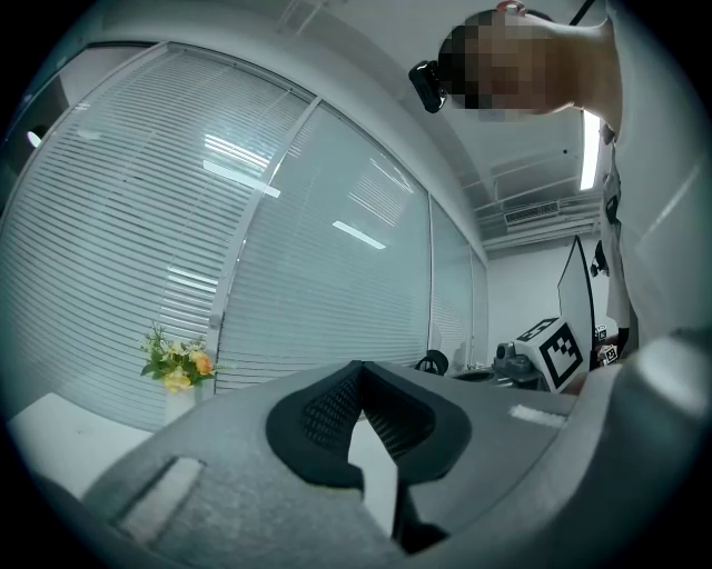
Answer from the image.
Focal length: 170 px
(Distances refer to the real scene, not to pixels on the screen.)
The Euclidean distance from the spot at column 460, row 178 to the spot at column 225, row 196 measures 3.086 metres.
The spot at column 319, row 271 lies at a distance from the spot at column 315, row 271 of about 0.018 metres.
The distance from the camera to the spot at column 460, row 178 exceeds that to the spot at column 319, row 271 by 1.585 metres.
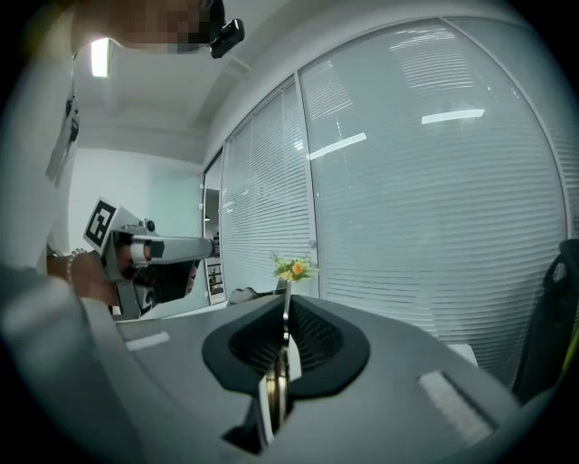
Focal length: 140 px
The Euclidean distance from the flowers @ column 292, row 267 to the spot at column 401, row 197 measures 0.468 metres.
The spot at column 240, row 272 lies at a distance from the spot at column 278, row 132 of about 1.096 metres.
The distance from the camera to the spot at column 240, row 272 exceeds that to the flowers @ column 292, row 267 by 0.555 metres.
